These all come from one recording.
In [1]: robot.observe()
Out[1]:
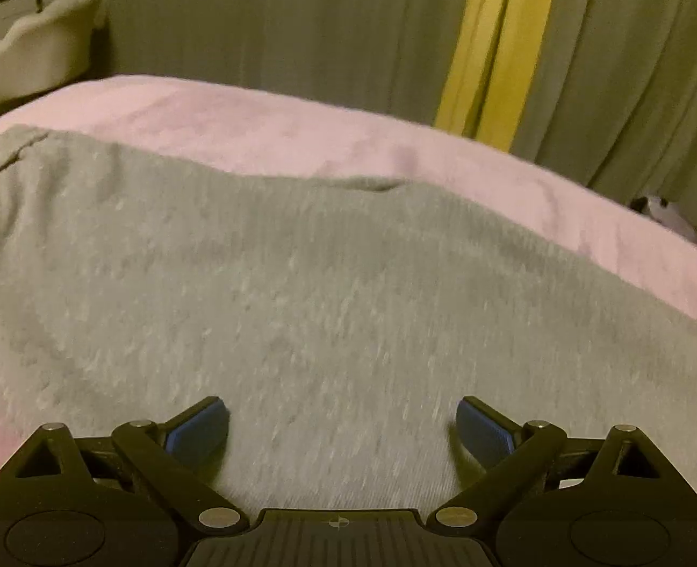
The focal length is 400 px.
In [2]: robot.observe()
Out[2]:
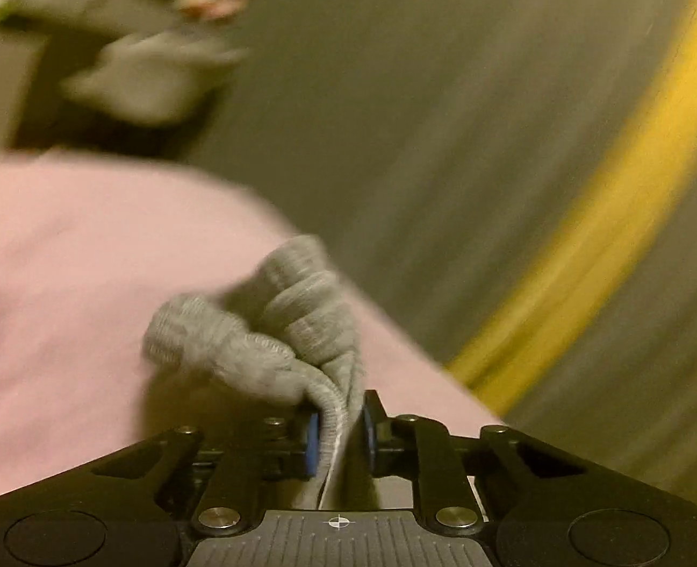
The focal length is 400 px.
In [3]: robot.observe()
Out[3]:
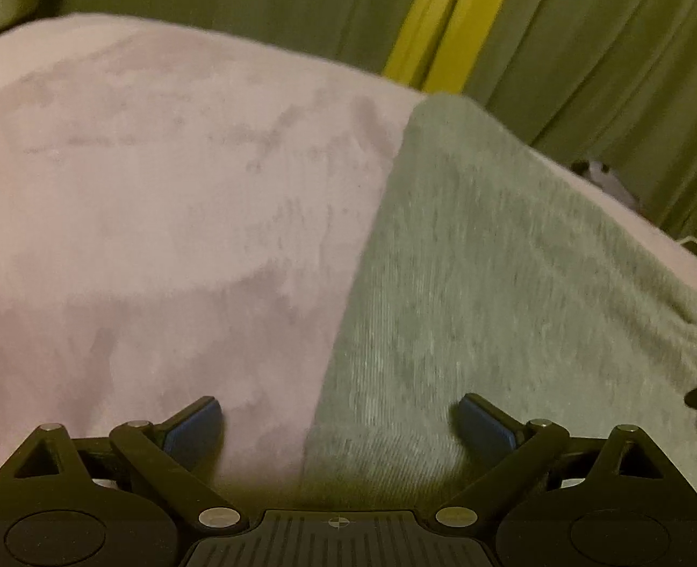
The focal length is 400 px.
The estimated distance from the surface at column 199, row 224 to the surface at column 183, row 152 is 7.7 cm.
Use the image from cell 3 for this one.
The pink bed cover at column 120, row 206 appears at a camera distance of 21.6 cm.
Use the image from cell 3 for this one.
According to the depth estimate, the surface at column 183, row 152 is 26.2 cm from the camera.
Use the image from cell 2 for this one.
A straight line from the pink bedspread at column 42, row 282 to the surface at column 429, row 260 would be 113.7 cm long.
